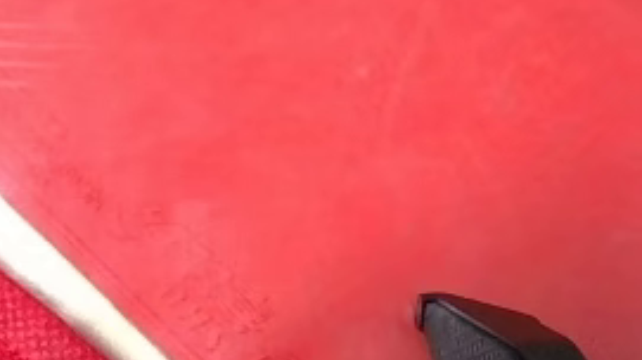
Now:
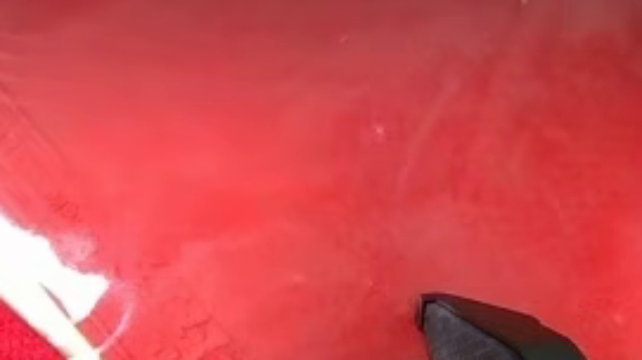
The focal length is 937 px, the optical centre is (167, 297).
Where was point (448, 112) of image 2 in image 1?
[445, 55]
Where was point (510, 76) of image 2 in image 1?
[506, 13]
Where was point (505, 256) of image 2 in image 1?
[518, 190]
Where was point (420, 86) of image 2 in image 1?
[414, 33]
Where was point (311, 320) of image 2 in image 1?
[321, 271]
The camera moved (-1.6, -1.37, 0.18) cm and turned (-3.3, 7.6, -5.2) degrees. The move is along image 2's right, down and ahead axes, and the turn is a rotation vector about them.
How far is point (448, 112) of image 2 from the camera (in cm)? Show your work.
Same point in image 1: (445, 55)
Lens distortion: small
With the camera's turn undone = (445, 55) rotated by (3.3, -7.6, 5.2) degrees = (340, 26)
Parallax in x = 340 - 448 = -108 px
Pixels from centre = 340 - 167 = 173 px
Depth = (focal length * move right - pixels from centre * move ahead) / parallax = (937 * (-1.6) - 173 * 0.18) / (-108) = (-1499.2 - 31.14) / (-108) = -1530.34 / (-108) = 14.2 cm
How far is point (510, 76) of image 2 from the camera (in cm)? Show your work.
Same point in image 1: (506, 13)
Lens distortion: small
With the camera's turn undone = (506, 13) rotated by (3.3, -7.6, 5.2) degrees = (402, -8)
Parallax in x = 402 - 510 = -108 px
Pixels from centre = 402 - 167 = 235 px
Depth = (focal length * move right - pixels from centre * move ahead) / parallax = (937 * (-1.6) - 235 * 0.18) / (-108) = (-1499.2 - 42.3) / (-108) = -1541.5 / (-108) = 14.3 cm
